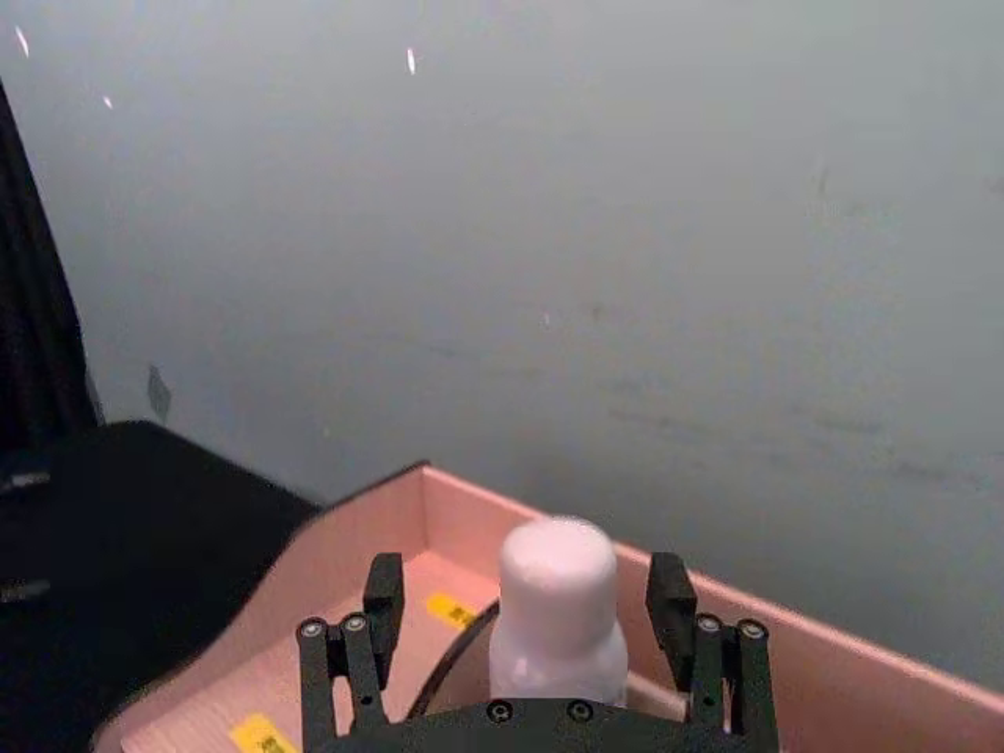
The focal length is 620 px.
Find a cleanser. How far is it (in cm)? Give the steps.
Position in the image: (552, 611)
Opposite edges: (501, 605), (617, 612)
Apparent size = √((617 - 501)² + (612 - 605)²) = 116 px
Real size ≈ 3.5 cm
Distance = focal length · real size / apparent size = 620 · 3.5 / 116 = 18.7 cm
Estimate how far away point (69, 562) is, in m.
0.513
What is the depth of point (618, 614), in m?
0.282
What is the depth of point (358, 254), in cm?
45.8
